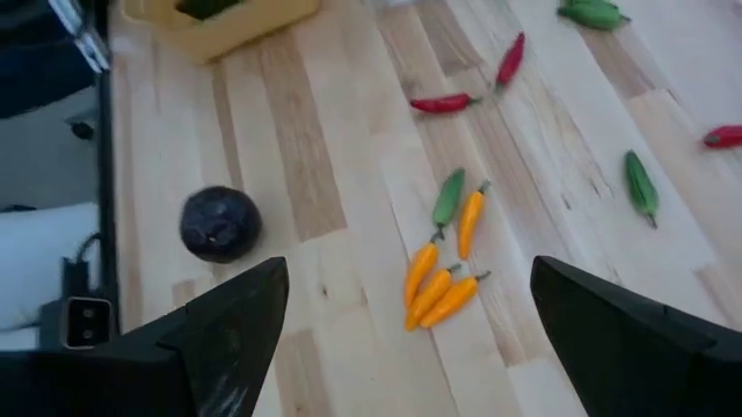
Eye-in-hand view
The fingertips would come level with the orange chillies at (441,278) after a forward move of 16.4 cm.
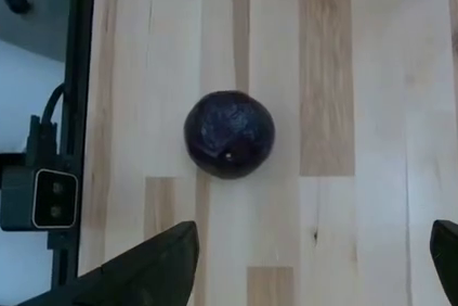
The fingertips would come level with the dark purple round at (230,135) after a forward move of 14.5 cm.
